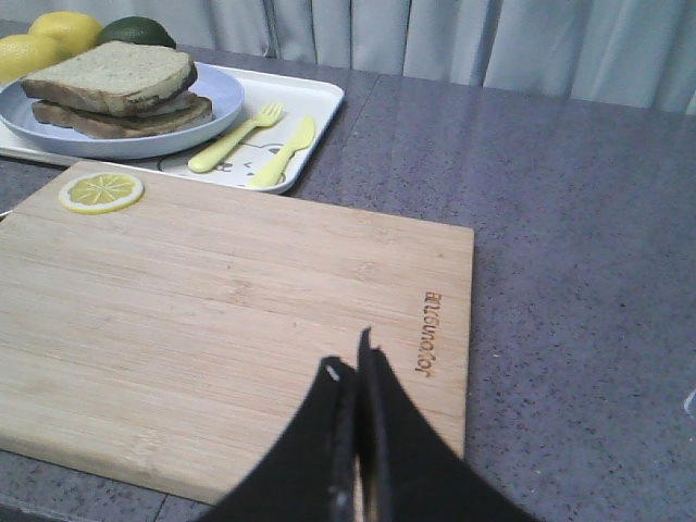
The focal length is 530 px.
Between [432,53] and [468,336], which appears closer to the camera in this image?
[468,336]

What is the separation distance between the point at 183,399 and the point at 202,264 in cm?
10.7

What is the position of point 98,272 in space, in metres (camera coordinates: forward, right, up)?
(0.340, -0.155, -0.015)

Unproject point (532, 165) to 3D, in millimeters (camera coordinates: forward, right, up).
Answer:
(542, 189, 83)

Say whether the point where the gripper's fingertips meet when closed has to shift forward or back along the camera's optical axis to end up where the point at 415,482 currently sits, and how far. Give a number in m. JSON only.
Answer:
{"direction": "back", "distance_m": 0.048}

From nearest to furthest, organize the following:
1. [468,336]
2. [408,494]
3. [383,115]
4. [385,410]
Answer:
[408,494] → [385,410] → [468,336] → [383,115]

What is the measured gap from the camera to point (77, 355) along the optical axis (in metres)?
0.287

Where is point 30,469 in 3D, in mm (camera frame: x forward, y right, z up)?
(252, -146, -103)

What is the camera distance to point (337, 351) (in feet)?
0.983

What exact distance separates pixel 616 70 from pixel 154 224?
1.930ft

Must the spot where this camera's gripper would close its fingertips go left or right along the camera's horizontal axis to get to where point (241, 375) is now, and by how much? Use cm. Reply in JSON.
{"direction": "left", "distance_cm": 5.7}

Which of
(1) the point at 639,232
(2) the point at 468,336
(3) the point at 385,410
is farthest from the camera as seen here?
(1) the point at 639,232

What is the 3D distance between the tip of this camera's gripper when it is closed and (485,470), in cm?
18.1

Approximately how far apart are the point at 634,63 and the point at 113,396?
0.682 m

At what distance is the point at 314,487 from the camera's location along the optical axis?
6.8 centimetres

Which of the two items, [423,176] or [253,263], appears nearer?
[253,263]

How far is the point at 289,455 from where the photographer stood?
0.250 ft

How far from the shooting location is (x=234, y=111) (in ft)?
1.695

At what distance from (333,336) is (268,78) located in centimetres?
44.2

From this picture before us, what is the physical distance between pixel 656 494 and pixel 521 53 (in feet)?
1.846

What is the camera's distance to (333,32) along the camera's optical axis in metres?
0.716

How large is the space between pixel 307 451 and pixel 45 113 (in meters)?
0.526

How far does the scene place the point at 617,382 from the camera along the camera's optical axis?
319 mm

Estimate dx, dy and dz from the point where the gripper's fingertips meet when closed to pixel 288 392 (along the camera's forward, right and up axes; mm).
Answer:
(159, -32, -42)

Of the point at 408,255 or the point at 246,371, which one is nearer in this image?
the point at 246,371

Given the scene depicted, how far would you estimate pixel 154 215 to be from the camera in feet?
1.295

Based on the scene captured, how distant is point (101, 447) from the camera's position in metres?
0.246
